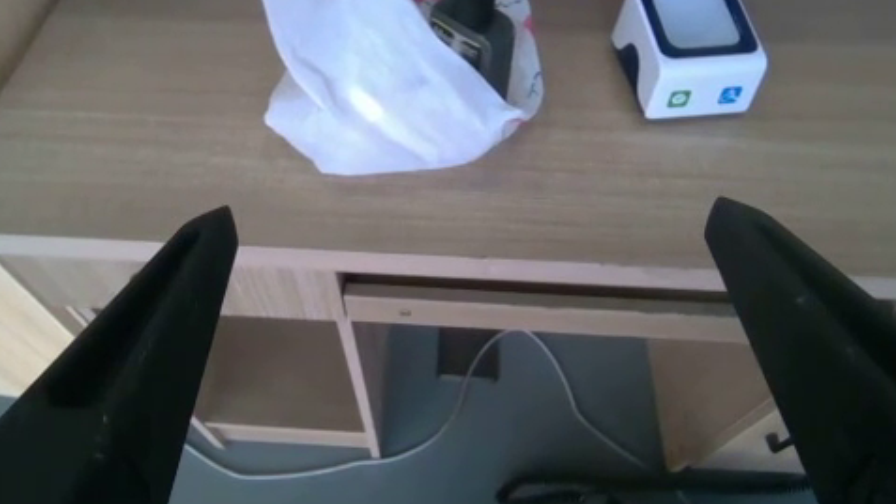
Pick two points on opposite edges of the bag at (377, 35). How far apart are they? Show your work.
Physical size ≈ 20.9 cm
Edges: (272, 39), (529, 31)
Size in pixels = √((529 − 272)² + (39 − 31)²) = 257 px
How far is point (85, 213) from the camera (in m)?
0.475
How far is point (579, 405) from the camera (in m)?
1.095
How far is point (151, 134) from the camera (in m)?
0.519
